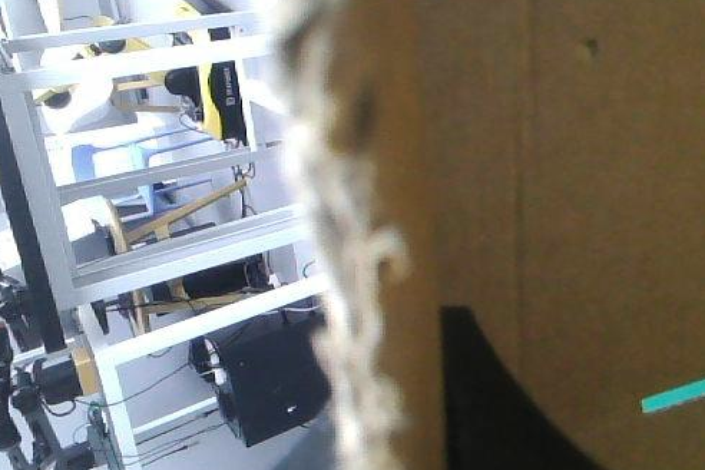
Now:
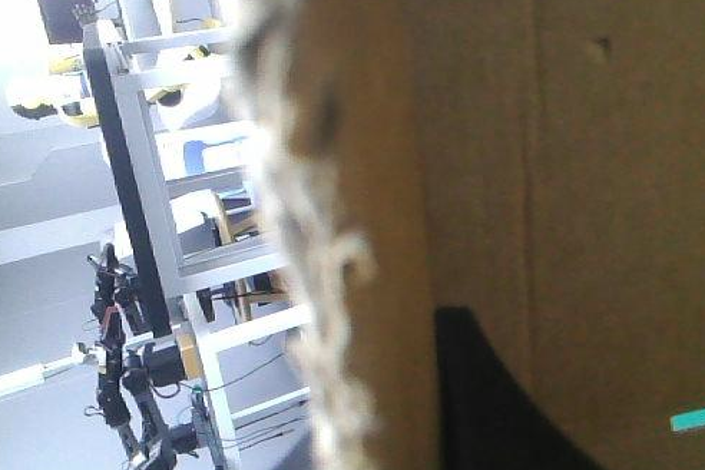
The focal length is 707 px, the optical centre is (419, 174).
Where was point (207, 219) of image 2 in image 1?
[99, 227]
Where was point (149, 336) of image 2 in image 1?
[40, 351]
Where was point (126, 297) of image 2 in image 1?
[12, 311]
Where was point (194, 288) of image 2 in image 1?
[88, 300]
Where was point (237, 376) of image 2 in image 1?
[137, 390]
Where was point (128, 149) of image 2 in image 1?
[14, 154]
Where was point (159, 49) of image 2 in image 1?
[44, 47]
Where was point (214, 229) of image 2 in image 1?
[107, 238]
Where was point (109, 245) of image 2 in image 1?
out of view
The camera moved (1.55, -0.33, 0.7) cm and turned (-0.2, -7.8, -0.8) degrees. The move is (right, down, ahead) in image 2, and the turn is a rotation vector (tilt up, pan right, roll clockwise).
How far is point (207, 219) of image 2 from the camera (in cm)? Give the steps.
In image 1: (99, 227)
Lens distortion: small
With the camera's turn undone = (99, 227) rotated by (0.2, 7.8, 0.8) degrees = (208, 218)
Parallax in x = 208 − 207 = 1 px, too small to triangulate
Estimated depth ≈ 349.5 cm
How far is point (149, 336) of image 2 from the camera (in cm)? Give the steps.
In image 1: (40, 351)
Lens distortion: small
With the camera's turn undone = (40, 351) rotated by (0.2, 7.8, 0.8) degrees = (154, 334)
Parallax in x = 154 − 149 = 5 px, too small to triangulate
Estimated depth ≈ 193.2 cm
